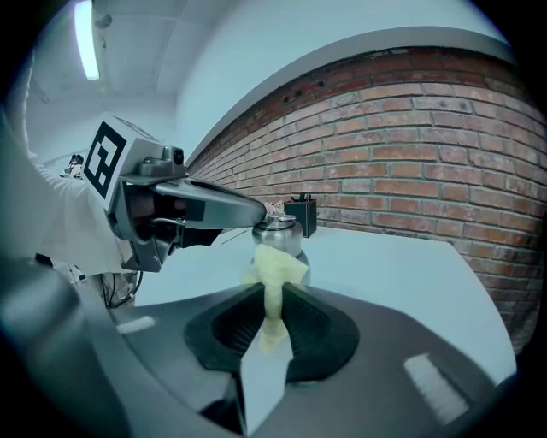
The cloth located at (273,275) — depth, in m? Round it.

approx. 0.10 metres

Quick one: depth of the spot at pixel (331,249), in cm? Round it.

approx. 34 centimetres

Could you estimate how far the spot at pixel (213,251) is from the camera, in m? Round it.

approx. 0.38 metres

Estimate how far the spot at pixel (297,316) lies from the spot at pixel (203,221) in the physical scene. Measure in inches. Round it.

approx. 4 inches

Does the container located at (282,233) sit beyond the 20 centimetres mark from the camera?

nope

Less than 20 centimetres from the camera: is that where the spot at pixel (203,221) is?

yep

